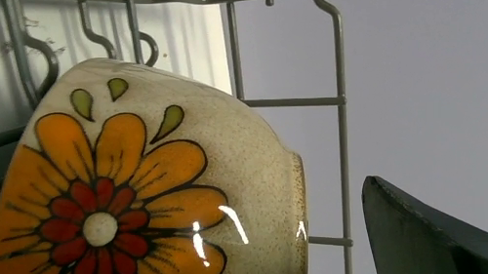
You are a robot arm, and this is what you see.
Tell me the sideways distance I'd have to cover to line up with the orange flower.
left: 25 mm
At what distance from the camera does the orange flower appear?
72 mm
